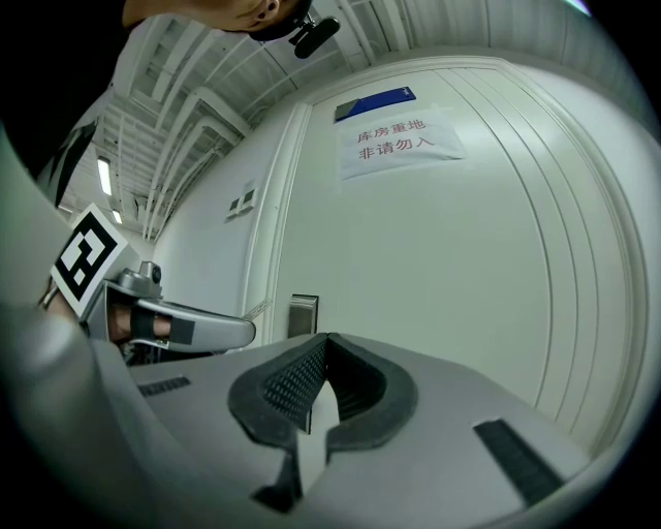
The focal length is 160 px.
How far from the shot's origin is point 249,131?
2.893ft

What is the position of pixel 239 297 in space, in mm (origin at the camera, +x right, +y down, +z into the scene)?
(-282, 116, 435)

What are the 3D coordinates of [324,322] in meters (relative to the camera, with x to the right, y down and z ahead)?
(-0.012, 0.126, 0.298)

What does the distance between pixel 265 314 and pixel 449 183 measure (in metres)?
0.505

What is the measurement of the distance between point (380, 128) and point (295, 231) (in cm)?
37.7

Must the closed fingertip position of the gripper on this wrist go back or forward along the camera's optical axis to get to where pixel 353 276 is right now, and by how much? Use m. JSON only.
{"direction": "forward", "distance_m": 0.188}

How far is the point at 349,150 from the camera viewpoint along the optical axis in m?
0.382

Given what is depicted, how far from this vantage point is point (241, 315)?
0.378 meters

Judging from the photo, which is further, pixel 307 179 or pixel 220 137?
pixel 220 137

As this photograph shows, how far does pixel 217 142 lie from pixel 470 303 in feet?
5.665

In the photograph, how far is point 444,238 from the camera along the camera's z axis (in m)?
0.232

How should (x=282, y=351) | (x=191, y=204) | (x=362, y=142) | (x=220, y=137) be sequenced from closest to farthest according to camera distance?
(x=282, y=351) → (x=362, y=142) → (x=220, y=137) → (x=191, y=204)

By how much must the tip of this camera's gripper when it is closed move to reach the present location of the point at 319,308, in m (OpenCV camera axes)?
(-0.016, 0.047, 0.205)

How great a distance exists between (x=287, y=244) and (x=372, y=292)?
247mm

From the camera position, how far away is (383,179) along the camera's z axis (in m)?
0.313

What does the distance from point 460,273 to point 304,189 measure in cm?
42.0

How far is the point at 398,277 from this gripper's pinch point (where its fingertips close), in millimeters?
195

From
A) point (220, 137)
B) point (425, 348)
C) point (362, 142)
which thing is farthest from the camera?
point (220, 137)

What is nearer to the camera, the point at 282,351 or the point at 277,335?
the point at 282,351

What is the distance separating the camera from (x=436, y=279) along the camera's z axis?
225 millimetres

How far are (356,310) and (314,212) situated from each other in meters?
0.253

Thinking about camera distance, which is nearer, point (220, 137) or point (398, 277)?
point (398, 277)

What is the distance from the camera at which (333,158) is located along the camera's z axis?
1.323 feet

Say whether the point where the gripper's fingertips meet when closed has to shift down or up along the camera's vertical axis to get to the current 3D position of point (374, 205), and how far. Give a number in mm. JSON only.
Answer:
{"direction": "up", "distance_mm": 166}

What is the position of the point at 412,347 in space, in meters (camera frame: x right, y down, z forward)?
(0.132, 0.143, 0.216)

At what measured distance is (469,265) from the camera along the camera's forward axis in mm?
204

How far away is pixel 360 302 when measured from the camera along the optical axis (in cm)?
27.6
